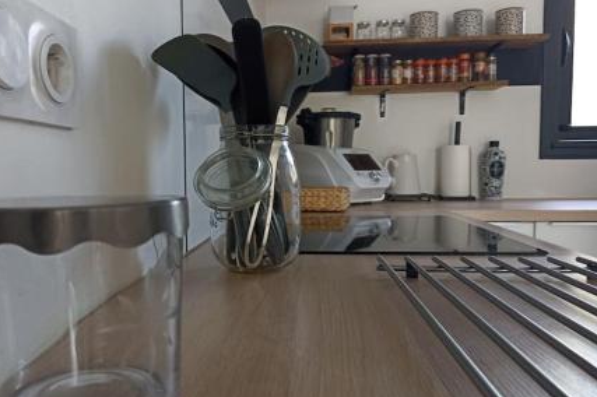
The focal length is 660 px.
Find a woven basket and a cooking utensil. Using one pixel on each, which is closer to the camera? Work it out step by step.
Woven basket: pixel (325, 199), depth ≈ 163.8 cm
Cooking utensil: pixel (285, 87), depth ≈ 85.3 cm
Depths: 85.3 < 163.8
Closer to the camera: cooking utensil
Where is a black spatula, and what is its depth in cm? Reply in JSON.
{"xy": [252, 70], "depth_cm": 79.2}
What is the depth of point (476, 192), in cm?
219.8
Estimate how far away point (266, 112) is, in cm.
84.6
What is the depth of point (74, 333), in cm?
59.6
